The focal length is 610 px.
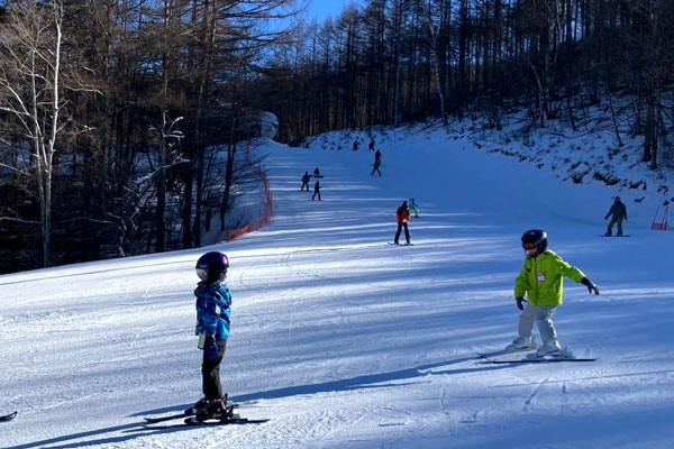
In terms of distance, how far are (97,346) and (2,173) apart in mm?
18840

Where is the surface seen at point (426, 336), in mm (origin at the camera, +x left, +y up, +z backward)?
(-1166, -1459, -7988)

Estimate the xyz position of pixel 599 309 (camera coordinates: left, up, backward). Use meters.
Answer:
(-3.93, -1.27, -9.18)

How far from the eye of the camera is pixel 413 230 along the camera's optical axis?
72.0ft

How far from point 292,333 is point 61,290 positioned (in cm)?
638

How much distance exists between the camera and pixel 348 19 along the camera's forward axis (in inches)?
2852

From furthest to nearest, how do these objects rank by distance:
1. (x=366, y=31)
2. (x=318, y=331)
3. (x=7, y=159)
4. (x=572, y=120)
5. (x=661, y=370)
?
(x=366, y=31) > (x=572, y=120) > (x=7, y=159) > (x=318, y=331) > (x=661, y=370)

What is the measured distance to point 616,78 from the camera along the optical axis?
3622cm

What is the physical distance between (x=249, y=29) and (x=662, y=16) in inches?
778

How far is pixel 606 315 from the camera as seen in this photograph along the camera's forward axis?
8.70 metres

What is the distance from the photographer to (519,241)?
1809 cm

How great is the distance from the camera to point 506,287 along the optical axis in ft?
36.8

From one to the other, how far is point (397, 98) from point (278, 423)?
53763 millimetres

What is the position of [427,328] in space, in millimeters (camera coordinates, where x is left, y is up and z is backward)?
(-1242, -1427, -8406)

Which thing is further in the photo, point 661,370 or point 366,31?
point 366,31

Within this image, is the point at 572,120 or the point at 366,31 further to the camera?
the point at 366,31

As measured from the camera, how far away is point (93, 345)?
8148 millimetres

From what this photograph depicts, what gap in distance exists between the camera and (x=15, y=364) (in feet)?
24.2

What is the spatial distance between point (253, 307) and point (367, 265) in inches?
192

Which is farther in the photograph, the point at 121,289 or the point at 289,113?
the point at 289,113

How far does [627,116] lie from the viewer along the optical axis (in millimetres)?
35156

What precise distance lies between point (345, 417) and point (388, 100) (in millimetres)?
62910

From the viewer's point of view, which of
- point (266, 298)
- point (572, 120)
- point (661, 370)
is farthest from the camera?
point (572, 120)
